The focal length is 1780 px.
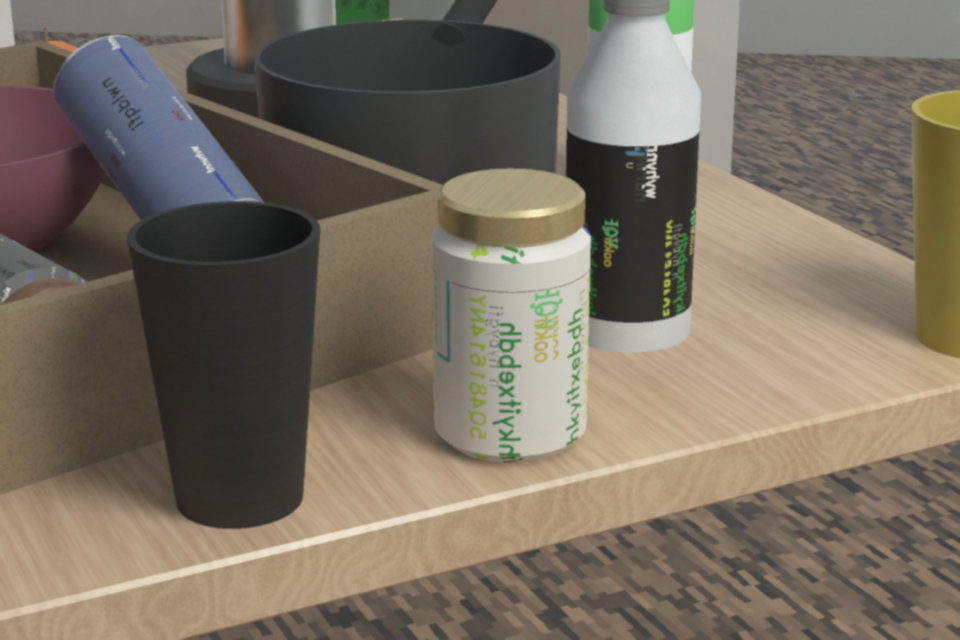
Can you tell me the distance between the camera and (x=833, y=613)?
184.2 cm

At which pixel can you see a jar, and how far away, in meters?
[510,314], 0.704 meters

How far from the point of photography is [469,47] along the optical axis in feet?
3.499

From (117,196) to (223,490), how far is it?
0.417m

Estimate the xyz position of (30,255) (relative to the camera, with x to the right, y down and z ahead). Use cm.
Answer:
(-19.4, -2.8, 77.2)

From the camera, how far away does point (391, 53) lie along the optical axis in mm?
1074

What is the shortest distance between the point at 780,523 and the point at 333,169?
124.6 centimetres

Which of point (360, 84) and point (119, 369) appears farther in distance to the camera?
point (360, 84)

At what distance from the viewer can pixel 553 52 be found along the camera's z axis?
3.285 ft

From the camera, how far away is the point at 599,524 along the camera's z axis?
2.421 ft

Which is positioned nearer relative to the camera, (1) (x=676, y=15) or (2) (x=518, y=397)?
(2) (x=518, y=397)

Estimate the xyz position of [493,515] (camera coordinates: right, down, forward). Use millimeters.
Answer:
(5, 78, 711)

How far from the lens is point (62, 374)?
71.4 cm

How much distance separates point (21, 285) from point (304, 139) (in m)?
0.206

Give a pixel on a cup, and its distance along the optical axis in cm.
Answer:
(230, 353), 64.9 cm

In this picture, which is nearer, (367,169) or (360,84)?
(367,169)

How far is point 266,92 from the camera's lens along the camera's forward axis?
961 mm

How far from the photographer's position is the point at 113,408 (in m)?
0.735

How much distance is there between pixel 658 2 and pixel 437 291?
180mm
